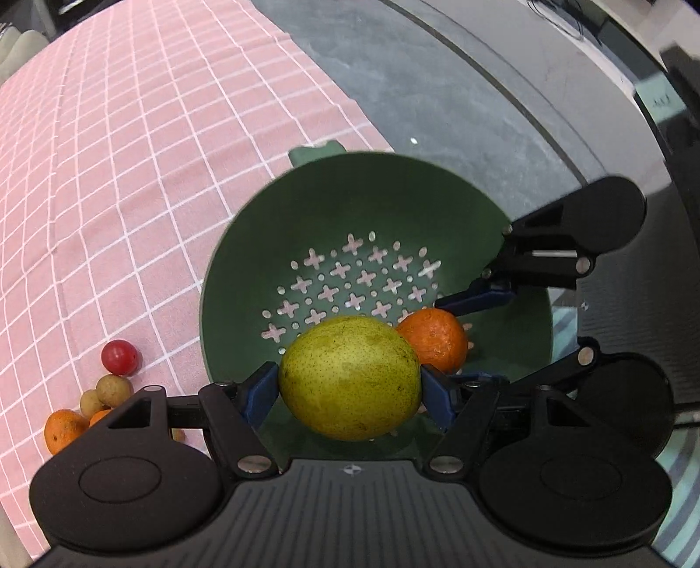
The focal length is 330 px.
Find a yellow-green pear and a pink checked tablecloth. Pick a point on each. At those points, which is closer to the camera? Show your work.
Yellow-green pear: pixel (350, 378), depth ≈ 11.9 cm
Pink checked tablecloth: pixel (109, 174), depth ≈ 23.7 cm
Comparison: 11.9 < 23.7
Closer: yellow-green pear
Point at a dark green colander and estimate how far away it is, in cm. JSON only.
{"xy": [245, 262], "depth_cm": 17.6}
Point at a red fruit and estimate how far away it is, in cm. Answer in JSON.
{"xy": [119, 357], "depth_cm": 18.0}
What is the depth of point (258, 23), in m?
0.329
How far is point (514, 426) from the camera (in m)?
0.084
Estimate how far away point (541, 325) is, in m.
0.161
